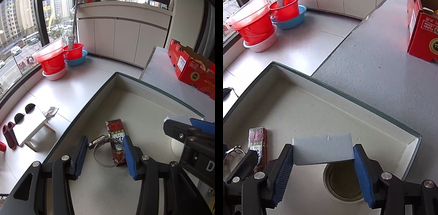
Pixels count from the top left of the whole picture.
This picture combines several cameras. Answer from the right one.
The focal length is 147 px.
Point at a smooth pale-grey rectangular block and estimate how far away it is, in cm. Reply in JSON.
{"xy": [322, 148], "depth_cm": 11.4}
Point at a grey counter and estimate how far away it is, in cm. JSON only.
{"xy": [394, 80], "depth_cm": 19.3}
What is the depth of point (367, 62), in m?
0.213
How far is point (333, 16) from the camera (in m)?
1.188
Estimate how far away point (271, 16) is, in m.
1.055
